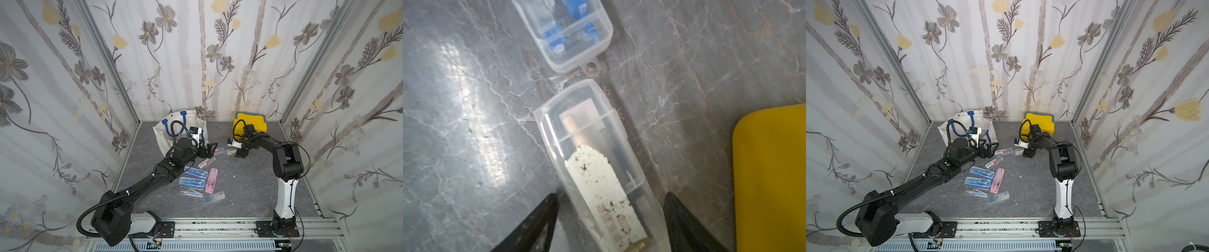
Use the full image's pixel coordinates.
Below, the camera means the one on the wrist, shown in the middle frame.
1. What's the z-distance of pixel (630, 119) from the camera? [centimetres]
9.5 cm
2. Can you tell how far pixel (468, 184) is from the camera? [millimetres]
85 mm
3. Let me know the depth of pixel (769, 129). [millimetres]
88 mm
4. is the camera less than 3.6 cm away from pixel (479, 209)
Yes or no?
no
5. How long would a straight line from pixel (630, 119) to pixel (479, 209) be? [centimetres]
10.7 cm
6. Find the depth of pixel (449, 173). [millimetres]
83 mm
